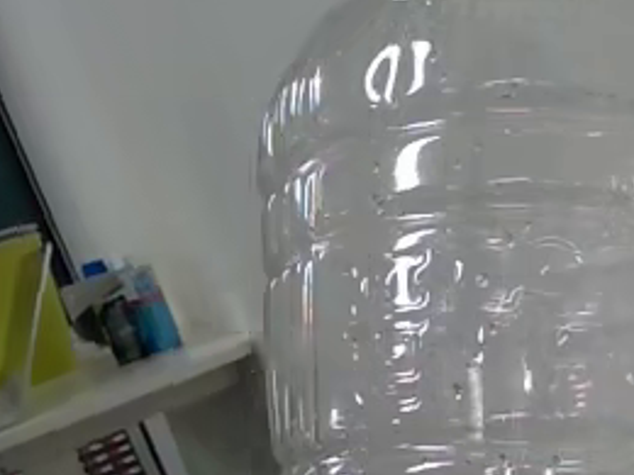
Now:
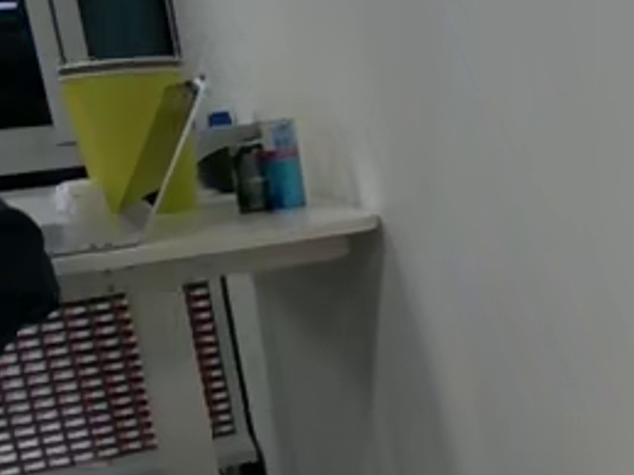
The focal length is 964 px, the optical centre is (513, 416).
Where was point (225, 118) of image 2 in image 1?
[101, 267]
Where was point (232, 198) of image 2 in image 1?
[109, 352]
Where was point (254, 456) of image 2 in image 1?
out of view
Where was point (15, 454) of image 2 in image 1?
out of view
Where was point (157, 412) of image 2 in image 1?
out of view
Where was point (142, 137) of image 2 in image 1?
[7, 313]
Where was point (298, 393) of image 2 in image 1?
out of view
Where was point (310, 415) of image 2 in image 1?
out of view
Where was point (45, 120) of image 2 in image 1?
out of view
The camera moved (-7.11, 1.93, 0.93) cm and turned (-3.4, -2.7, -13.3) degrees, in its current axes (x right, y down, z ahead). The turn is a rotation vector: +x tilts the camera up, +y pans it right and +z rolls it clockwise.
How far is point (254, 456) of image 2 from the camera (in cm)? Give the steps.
In image 1: out of view, so can't triangulate
Depth: about 331.4 cm
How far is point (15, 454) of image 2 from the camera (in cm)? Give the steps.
In image 1: out of view, so can't triangulate
Depth: about 307.2 cm
